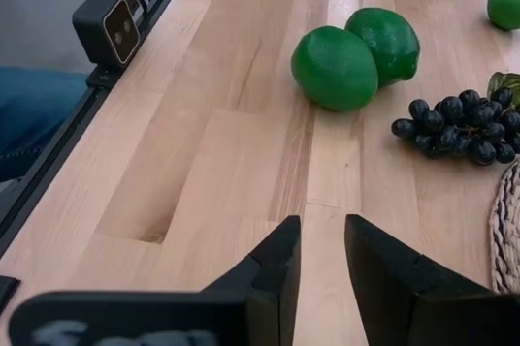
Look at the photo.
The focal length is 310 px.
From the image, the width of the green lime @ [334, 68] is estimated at 79 mm.
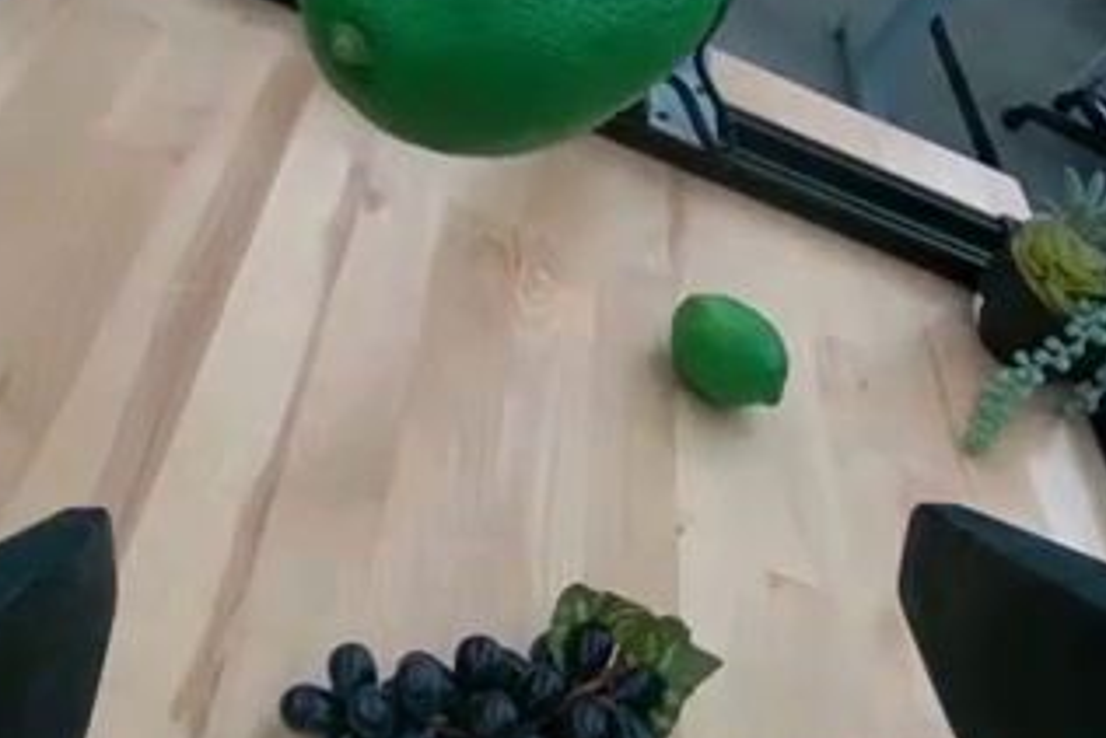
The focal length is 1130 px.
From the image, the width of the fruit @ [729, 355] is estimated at 55 mm.
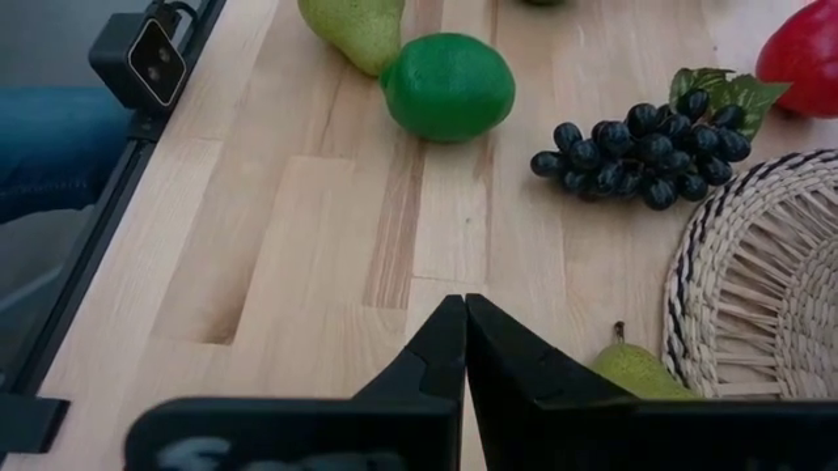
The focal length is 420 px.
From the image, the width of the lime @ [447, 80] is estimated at 80 mm.
